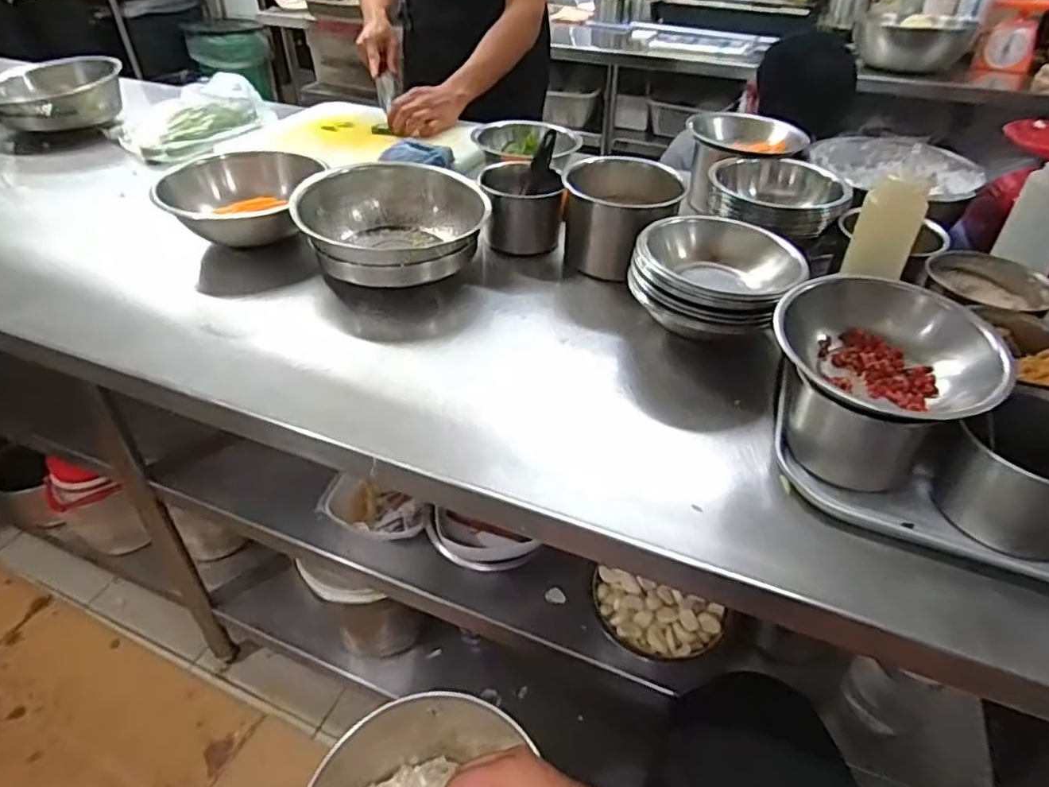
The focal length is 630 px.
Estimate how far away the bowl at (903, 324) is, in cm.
50.2
